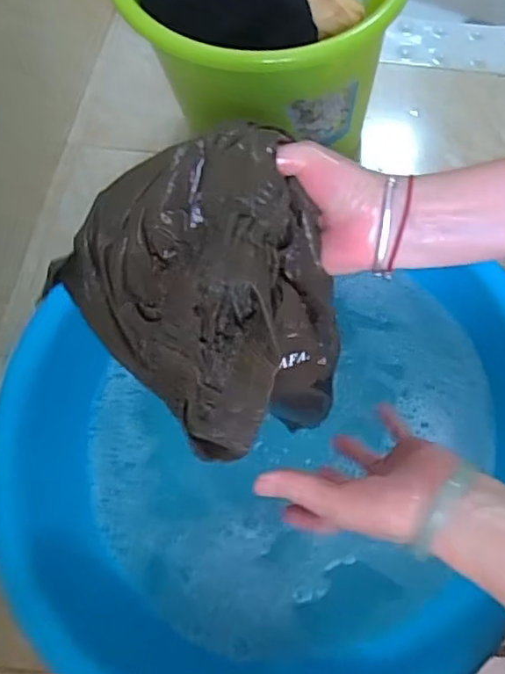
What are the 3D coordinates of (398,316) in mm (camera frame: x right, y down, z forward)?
(167, -28, 677)

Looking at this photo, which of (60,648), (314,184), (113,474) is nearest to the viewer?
(314,184)

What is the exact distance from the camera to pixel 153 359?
449 mm

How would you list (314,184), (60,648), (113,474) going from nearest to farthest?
1. (314,184)
2. (60,648)
3. (113,474)

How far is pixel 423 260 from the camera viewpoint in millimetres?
365

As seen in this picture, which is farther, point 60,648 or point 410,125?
point 410,125

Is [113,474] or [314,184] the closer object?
[314,184]

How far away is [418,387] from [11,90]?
57.5 centimetres

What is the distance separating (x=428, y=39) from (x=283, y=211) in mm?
707

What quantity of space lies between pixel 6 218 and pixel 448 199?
60.7 cm

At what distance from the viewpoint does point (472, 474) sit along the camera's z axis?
378mm

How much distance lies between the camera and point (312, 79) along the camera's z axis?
1.875ft

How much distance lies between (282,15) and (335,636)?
57.0 cm

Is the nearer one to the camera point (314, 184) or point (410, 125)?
point (314, 184)

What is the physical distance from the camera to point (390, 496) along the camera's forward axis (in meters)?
0.389

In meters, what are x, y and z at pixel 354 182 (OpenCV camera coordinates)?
(0.063, -0.095, 0.356)

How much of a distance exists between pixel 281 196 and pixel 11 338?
558 mm

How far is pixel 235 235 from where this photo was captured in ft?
1.076

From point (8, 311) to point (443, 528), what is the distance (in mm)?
620

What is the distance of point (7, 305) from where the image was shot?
0.814 m

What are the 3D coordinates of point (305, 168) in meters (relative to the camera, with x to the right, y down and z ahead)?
(0.034, -0.106, 0.364)

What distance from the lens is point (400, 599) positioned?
2.005ft

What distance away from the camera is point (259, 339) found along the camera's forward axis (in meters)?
0.366
